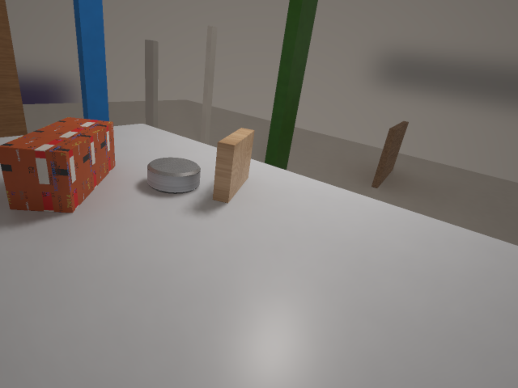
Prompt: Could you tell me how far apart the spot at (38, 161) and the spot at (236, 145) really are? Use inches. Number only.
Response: 10

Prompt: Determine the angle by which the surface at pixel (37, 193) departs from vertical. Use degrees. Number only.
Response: 0

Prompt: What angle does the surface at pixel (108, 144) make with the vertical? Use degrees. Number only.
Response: 0

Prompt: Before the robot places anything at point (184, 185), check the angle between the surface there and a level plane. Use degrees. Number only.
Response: 90

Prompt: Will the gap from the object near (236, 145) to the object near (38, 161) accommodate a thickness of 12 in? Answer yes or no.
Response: no

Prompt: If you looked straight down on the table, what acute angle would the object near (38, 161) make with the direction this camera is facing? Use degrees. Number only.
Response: 11

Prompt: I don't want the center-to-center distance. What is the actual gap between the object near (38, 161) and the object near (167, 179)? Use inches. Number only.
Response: 3

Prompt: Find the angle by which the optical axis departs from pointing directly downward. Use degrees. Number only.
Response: 67

